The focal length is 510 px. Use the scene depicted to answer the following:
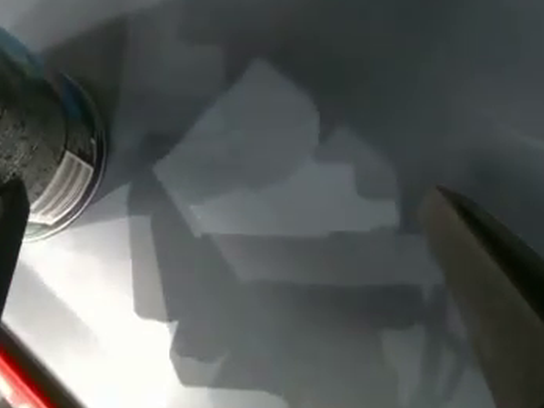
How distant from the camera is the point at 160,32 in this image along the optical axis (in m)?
0.214

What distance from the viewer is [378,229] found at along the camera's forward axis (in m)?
0.207

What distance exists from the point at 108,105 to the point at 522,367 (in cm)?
17.3

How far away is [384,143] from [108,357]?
0.138 meters

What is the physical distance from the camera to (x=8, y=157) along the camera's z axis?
123mm

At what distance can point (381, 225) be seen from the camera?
0.208 meters

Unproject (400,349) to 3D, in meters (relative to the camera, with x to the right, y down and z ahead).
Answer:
(0.047, 0.055, 0.201)

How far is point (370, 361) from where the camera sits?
0.653 feet

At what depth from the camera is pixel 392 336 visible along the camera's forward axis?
201 millimetres

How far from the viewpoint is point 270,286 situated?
0.201m

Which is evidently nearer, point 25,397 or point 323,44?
point 25,397

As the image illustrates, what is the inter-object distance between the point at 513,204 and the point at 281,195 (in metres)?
0.089

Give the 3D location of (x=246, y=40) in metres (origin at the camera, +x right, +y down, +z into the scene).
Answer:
(-0.011, -0.069, 0.216)

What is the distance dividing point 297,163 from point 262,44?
0.053 metres

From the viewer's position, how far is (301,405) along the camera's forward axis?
194 millimetres

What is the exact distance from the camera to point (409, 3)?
223mm

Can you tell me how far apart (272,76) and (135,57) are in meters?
0.058

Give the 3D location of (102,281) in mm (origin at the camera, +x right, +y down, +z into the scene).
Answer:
(-68, 31, 197)

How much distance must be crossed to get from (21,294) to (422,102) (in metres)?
0.179
